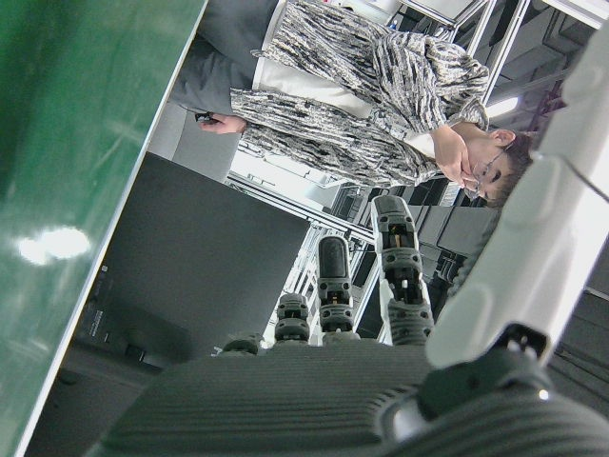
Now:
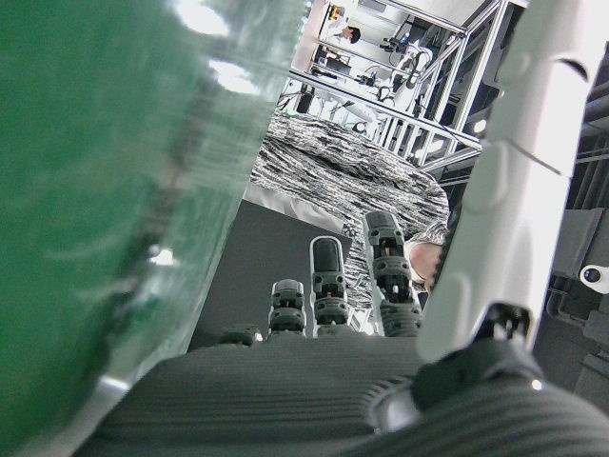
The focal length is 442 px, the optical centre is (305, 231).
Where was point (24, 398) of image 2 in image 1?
out of view
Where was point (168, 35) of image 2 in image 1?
out of view
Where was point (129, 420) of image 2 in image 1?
on the gripper
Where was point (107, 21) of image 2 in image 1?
out of view
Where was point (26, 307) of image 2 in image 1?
out of view
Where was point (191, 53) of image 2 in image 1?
out of view
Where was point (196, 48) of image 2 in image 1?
out of view
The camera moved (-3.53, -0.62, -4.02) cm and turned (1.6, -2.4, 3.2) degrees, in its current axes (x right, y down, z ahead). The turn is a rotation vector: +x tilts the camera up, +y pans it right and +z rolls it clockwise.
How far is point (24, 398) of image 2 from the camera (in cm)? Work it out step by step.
Match in image 1: out of view, so can't triangulate
Depth ≈ 9.2 cm
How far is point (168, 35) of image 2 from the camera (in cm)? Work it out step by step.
Match in image 1: out of view, so can't triangulate
Depth ≈ 9.1 cm
